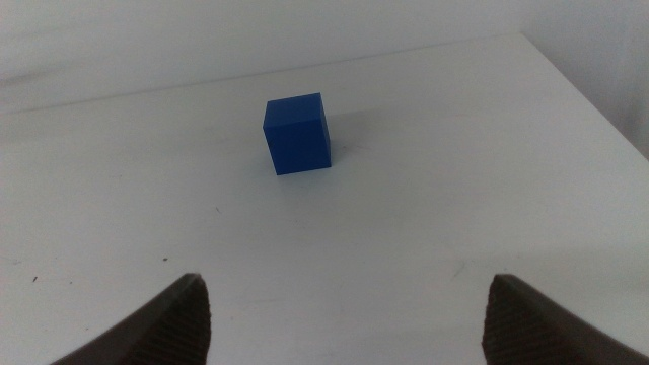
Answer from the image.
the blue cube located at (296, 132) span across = 2.1 in
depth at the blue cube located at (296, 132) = 15.6 in
